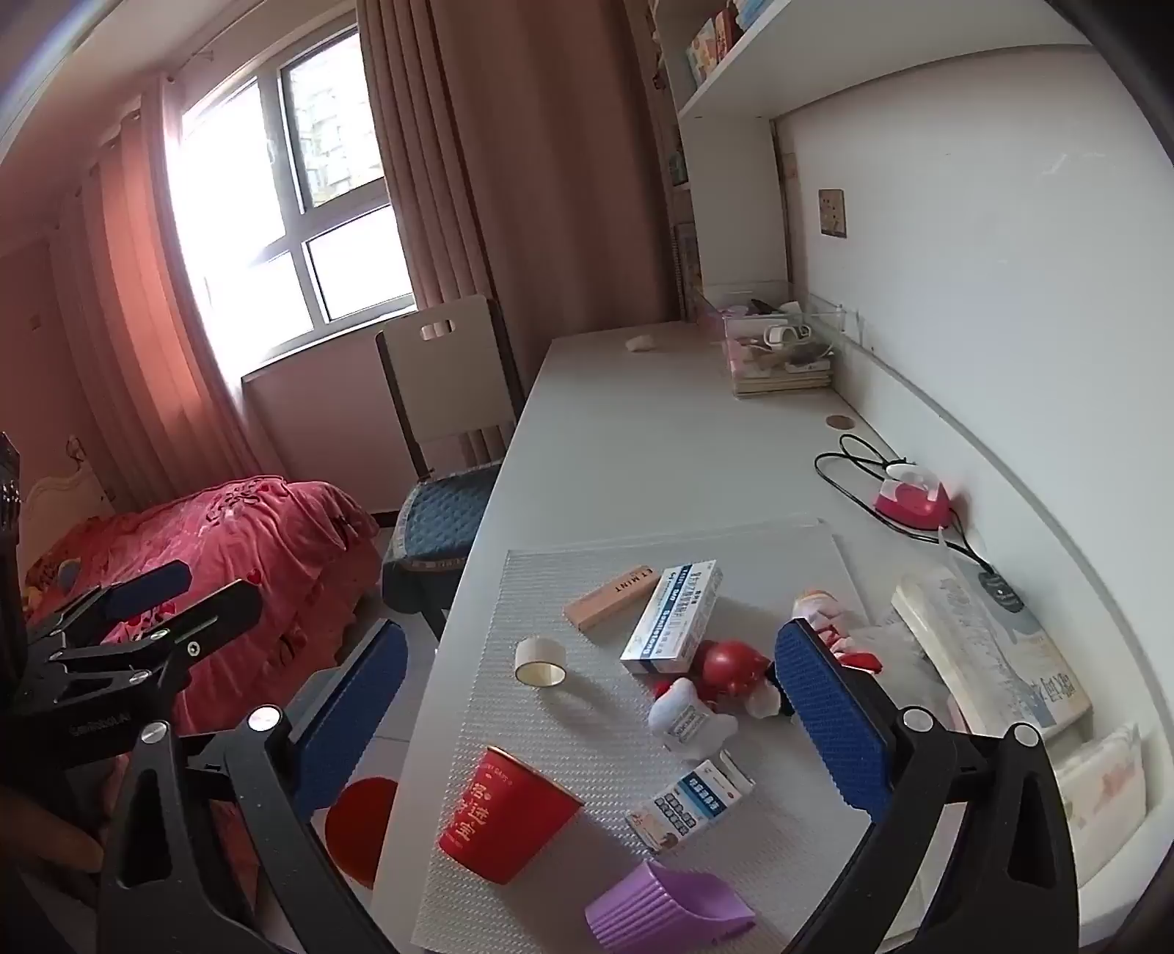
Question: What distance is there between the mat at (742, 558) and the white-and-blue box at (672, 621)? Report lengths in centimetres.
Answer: Best guess: 12.4cm.

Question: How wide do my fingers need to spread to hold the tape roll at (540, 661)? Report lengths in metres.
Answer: I'd estimate 0.040m.

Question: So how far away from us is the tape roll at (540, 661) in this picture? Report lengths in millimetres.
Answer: Depth: 330mm.

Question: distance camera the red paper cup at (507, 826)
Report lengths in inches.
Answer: The camera is 8.3in from the red paper cup at (507, 826).

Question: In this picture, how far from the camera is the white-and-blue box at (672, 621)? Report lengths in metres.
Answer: Its depth is about 0.347m.

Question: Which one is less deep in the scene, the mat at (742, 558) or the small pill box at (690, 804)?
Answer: The small pill box is closest.

